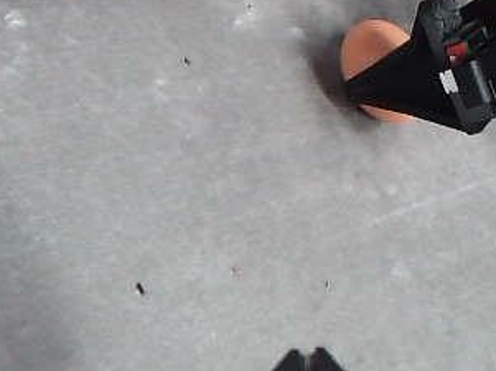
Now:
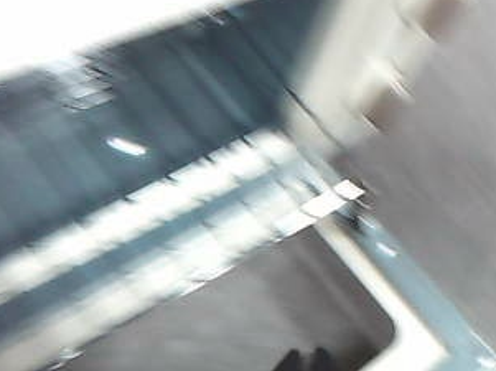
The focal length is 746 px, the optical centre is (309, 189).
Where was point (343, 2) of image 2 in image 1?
out of view
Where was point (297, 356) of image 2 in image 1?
on the gripper
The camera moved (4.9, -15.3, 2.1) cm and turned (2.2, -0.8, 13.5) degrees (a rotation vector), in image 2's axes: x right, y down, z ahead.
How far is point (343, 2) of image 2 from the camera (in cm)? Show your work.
Same point in image 1: out of view, so can't triangulate
Depth ≈ 33.9 cm
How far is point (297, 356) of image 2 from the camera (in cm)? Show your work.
Same point in image 1: it moves with the camera, so can't triangulate
Depth ≈ 11.6 cm
